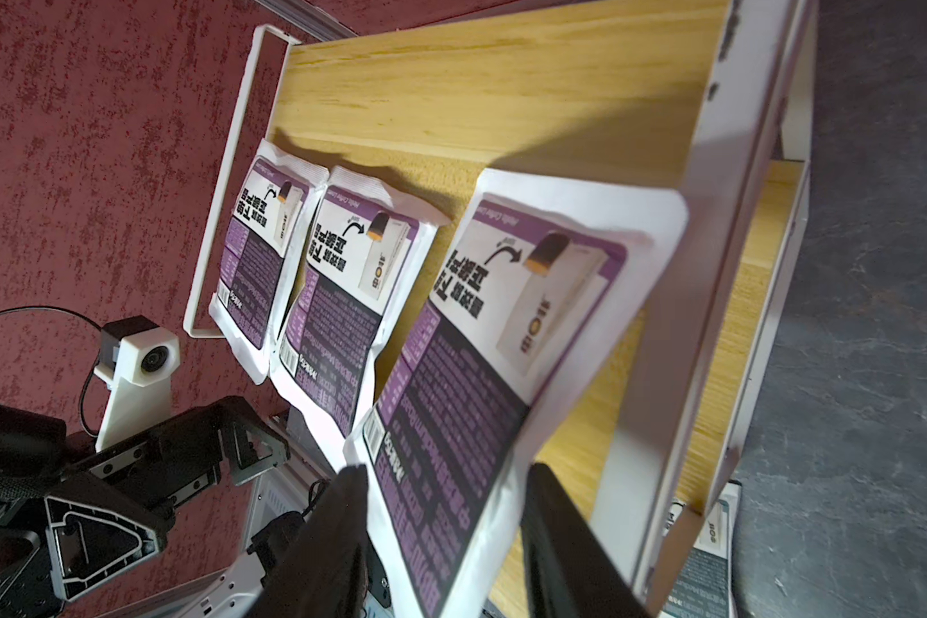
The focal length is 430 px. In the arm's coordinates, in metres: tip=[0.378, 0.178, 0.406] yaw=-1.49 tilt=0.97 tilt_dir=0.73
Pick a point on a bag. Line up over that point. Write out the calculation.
Bag: at (557, 259)
Where the gripper would land: (457, 486)
Gap right in the image ≈ 0.023 m
Gap up in the image ≈ 0.048 m
Image right, in the arm's axes = (cos(yaw), sin(yaw)) = (cos(-1.49), sin(-1.49)) = (0.081, -0.997)
Image up, in the arm's axes = (-sin(yaw), cos(yaw)) = (0.997, 0.081)
Move = gap right · image right + gap up · image up = 0.023 · (0.081, -0.997) + 0.048 · (0.997, 0.081) = (0.050, -0.019) m
Target = tip + move = (0.378, 0.178) + (0.050, -0.019) = (0.428, 0.159) m
Distance to move = √(0.050² + (-0.019)²) = 0.053 m
Already lined up (within 0.02 m)? 0.053 ≥ 0.02, so no
